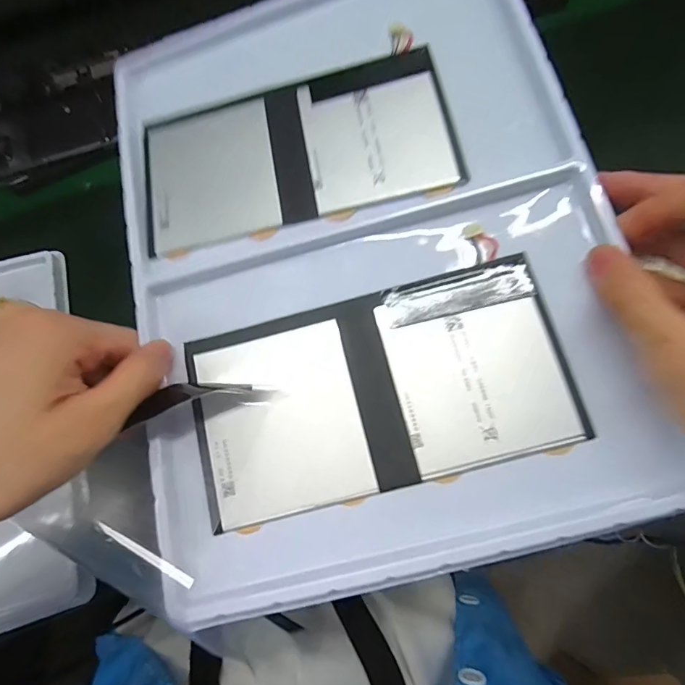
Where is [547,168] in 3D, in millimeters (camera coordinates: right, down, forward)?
(101, -87, 220)

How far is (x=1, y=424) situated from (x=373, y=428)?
0.149m

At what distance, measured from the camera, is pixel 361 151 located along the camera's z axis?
0.775 ft

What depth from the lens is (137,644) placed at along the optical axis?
1.469 ft

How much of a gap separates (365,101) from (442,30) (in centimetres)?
6.3

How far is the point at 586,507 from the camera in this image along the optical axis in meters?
0.191

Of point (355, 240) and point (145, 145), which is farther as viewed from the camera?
point (145, 145)

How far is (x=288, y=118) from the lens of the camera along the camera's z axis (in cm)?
24.9

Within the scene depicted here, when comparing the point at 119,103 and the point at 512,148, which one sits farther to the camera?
the point at 119,103

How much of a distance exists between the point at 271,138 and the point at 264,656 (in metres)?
0.388

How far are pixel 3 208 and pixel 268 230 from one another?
430 millimetres

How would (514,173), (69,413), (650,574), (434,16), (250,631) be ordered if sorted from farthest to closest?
(650,574) > (250,631) > (434,16) > (514,173) > (69,413)

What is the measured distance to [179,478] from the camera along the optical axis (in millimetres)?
206

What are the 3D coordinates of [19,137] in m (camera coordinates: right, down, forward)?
(-0.372, -0.237, 0.493)

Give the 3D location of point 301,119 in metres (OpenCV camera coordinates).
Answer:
(-0.023, -0.127, 0.246)

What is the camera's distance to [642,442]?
0.659ft

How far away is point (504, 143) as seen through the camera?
0.227 meters

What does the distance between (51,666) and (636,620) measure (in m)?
1.122

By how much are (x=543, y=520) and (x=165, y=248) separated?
0.227 m

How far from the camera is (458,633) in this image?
397mm

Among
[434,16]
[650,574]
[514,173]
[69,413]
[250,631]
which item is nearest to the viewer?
[69,413]

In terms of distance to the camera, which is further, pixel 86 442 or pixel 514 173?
pixel 514 173

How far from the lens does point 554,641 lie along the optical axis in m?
1.021
